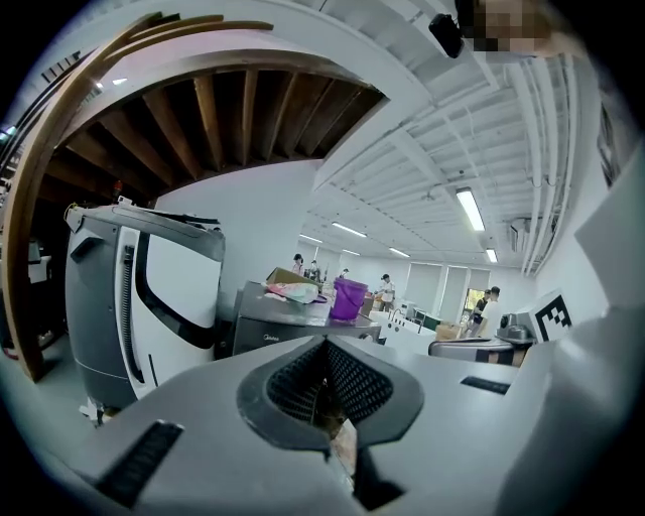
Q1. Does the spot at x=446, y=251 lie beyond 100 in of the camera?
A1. Yes.

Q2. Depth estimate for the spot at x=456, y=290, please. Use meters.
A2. 4.110 m.

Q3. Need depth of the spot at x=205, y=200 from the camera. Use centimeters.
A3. 132.7 cm.

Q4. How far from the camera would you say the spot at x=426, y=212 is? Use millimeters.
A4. 2484 mm.

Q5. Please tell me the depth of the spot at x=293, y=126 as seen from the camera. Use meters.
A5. 1.150 m.

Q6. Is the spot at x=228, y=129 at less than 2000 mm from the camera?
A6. Yes.

